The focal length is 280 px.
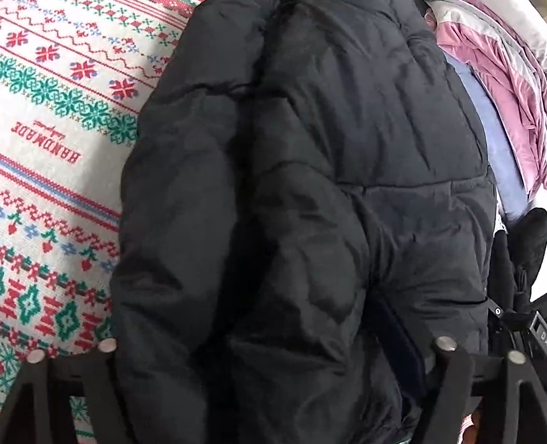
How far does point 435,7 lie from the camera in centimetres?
41.8

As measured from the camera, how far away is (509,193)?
0.72 m

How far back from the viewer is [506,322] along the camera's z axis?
19.2 centimetres

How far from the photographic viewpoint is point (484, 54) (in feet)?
1.42

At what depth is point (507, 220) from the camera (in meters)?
0.81

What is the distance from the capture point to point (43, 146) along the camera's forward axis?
0.08 metres

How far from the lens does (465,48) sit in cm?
44.4

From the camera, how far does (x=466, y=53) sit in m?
0.45
